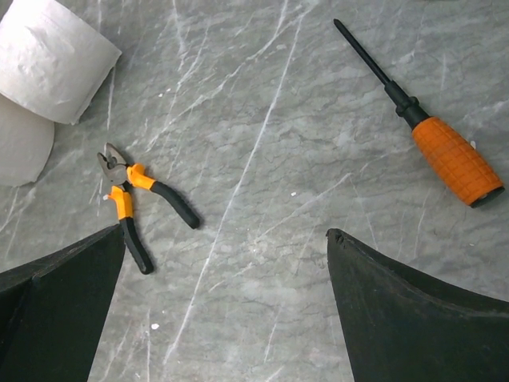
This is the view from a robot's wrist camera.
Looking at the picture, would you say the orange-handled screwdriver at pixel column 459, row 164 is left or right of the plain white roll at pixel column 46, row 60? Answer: right
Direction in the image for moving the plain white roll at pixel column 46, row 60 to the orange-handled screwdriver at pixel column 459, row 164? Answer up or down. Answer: down
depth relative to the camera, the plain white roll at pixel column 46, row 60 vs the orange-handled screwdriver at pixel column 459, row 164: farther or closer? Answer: farther
